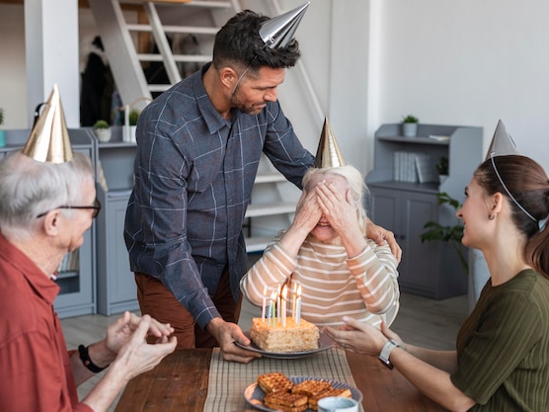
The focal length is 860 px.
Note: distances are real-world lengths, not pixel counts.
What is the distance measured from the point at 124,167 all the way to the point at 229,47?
12.5 ft

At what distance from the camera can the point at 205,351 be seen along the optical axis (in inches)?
92.3

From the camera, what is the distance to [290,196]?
7.64 m

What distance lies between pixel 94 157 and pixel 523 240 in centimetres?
394

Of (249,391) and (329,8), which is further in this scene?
(329,8)

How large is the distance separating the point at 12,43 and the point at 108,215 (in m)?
4.89

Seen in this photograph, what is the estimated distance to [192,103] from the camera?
8.60ft

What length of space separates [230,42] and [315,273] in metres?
0.74

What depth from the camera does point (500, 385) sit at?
188 centimetres

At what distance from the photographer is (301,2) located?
25.1 ft

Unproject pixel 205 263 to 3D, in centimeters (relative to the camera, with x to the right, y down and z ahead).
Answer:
(-22, 19, 279)

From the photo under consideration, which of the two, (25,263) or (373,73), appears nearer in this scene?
(25,263)

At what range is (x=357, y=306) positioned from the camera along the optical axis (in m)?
2.58

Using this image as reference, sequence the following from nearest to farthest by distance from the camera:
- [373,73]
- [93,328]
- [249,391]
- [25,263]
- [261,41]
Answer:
1. [25,263]
2. [249,391]
3. [261,41]
4. [93,328]
5. [373,73]

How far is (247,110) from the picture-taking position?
258cm

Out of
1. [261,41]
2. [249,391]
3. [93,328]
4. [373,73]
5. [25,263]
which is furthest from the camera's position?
[373,73]

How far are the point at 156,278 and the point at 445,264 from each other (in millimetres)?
3757

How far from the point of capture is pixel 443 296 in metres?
6.12

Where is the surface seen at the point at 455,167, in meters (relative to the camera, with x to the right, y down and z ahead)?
(1.27, -0.27, 6.02)

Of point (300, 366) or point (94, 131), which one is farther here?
point (94, 131)

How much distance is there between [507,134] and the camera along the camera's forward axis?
2.15 m

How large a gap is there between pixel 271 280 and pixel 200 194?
37cm

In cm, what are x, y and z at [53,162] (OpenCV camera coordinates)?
(-43, -8, 168)
